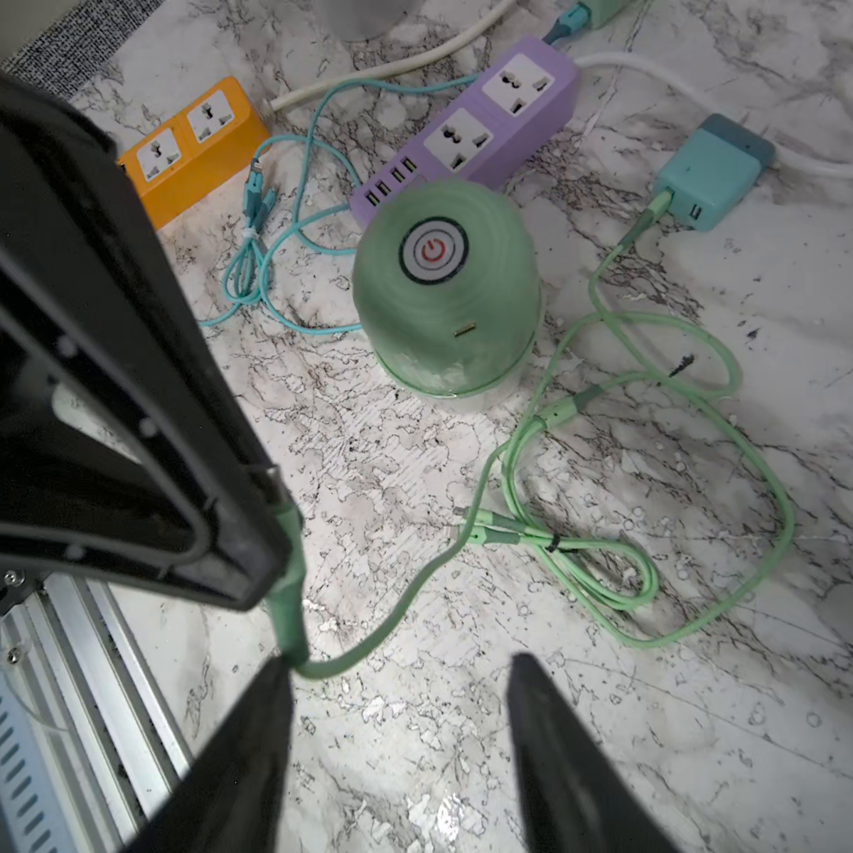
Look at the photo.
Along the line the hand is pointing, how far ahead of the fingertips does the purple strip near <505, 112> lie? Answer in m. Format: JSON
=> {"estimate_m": 0.290}
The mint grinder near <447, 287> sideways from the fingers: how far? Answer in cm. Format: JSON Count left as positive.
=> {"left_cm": -1.7}
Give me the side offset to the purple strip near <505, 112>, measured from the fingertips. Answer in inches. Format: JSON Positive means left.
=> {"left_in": -2.5}
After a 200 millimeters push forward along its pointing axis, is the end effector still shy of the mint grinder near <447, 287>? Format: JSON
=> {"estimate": false}
